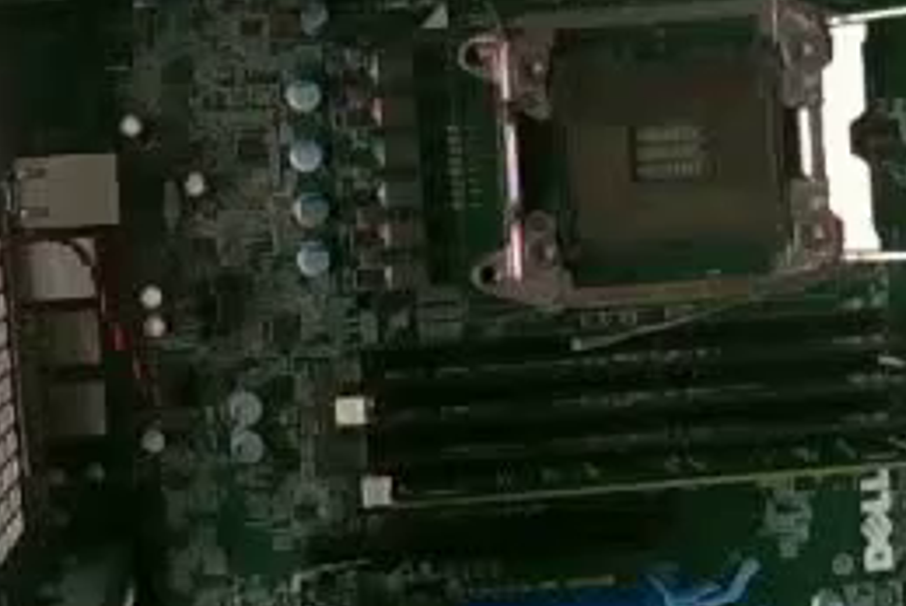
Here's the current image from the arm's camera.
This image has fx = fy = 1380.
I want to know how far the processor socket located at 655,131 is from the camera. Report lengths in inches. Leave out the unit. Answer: 13.8
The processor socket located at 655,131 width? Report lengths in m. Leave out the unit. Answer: 0.082
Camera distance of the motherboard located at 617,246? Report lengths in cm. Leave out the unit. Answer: 35.1
